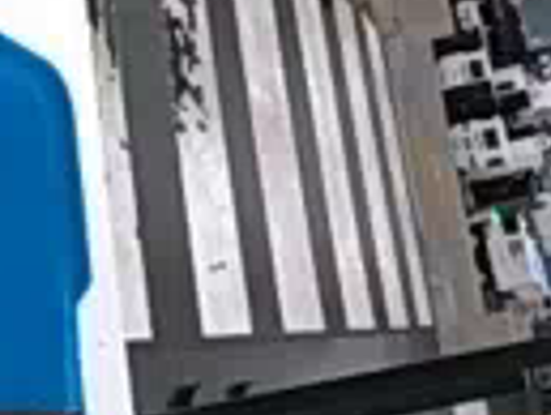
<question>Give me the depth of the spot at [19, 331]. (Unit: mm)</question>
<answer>Looks like 486 mm.</answer>
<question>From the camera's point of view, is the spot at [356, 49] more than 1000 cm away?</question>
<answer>No.</answer>
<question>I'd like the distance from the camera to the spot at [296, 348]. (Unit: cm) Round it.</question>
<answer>It's roughly 356 cm from the lens.</answer>
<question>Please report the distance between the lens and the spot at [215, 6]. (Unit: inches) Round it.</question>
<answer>Maybe 134 in.</answer>
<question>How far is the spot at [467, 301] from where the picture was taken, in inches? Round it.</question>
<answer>Roughly 291 in from the viewpoint.</answer>
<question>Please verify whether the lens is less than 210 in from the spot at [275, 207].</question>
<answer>Yes.</answer>
